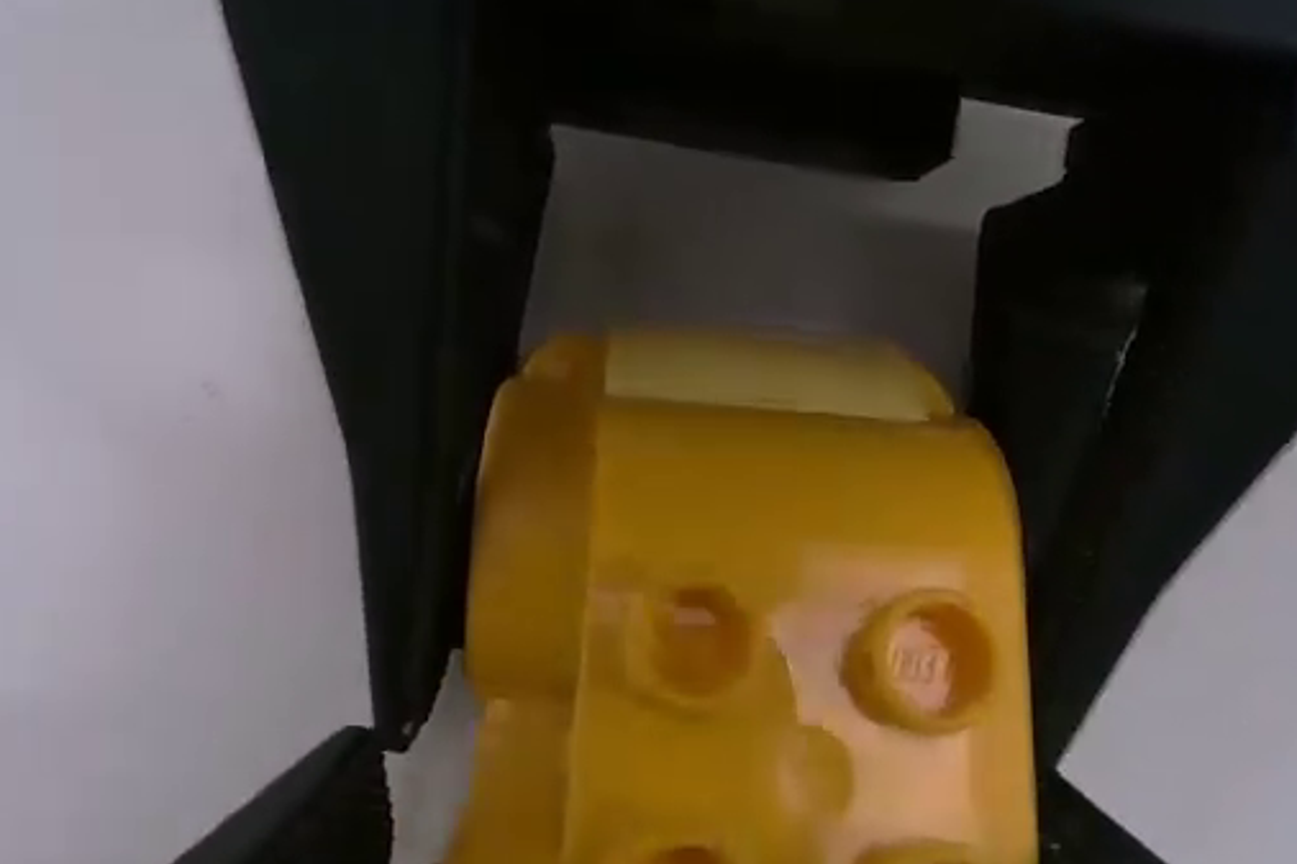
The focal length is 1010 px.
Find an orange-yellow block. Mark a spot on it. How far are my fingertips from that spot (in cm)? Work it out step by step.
Where the fingertips would meet: pixel (660, 775), depth ~ 9.5 cm
Orange-yellow block: pixel (749, 801), depth ~ 6.9 cm
Forward = object depth - fingertip depth = 6.9 - 9.5 = -2.6 cm
Right of the fingertips ~ 0.6 cm
Down from the fingertips ~ -0.7 cm
Straight-line distance = sqrt(forward**2 + right**2 + down**2) = sqrt((-2.6)**2 + 0.6**2 + (-0.7)**2) = 2.8 cm
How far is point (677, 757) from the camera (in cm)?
7.0
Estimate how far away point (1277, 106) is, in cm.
7.7
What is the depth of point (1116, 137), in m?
0.106
